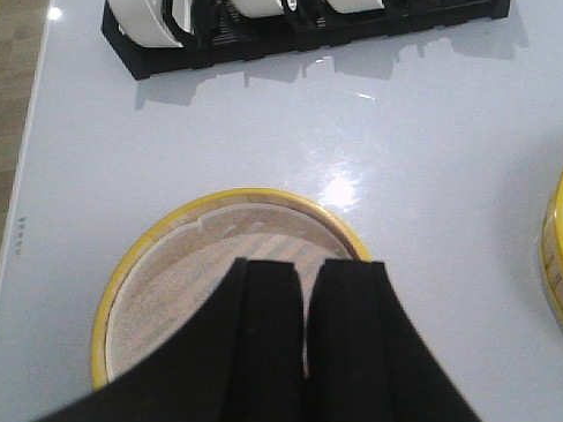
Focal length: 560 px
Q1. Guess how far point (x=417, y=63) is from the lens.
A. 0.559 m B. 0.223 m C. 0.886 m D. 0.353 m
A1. A.

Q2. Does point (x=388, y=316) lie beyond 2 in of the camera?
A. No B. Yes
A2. B.

